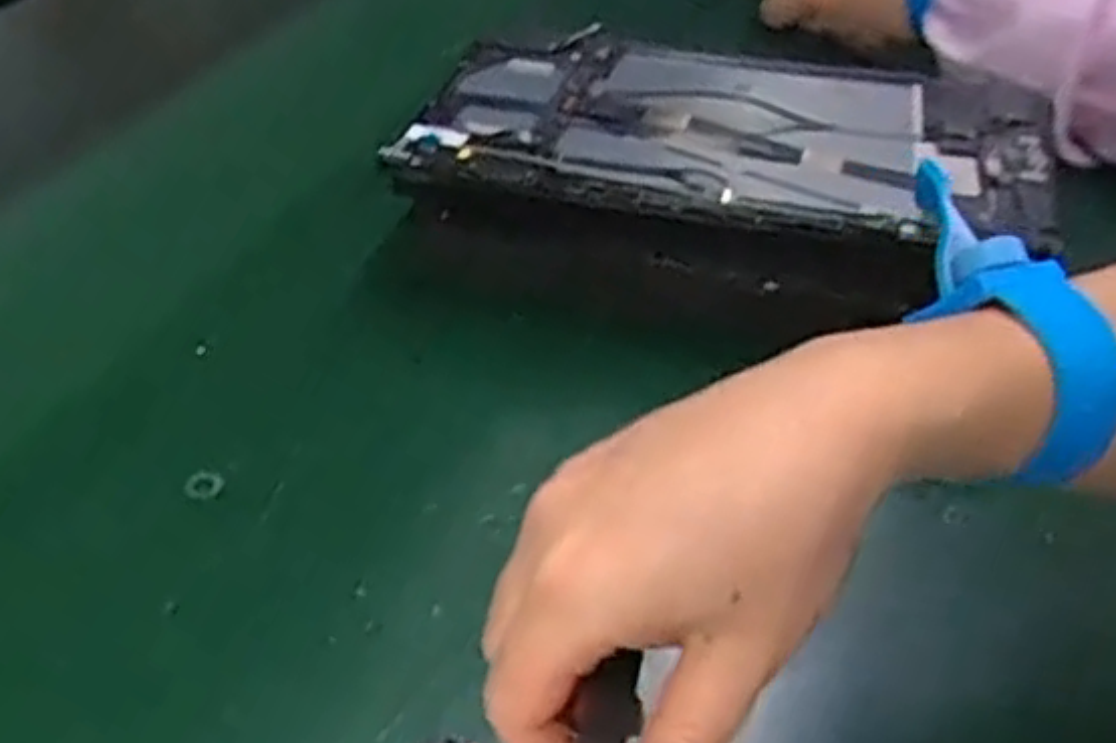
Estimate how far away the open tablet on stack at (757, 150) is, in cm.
48.0
